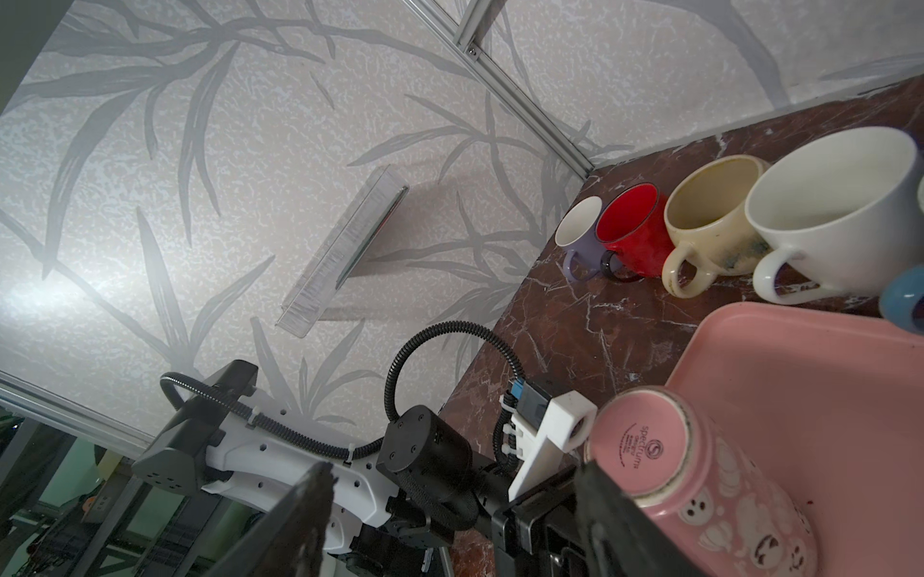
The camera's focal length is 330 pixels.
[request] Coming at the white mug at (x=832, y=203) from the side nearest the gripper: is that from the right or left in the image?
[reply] left
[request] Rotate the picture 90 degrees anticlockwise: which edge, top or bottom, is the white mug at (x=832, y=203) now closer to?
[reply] top
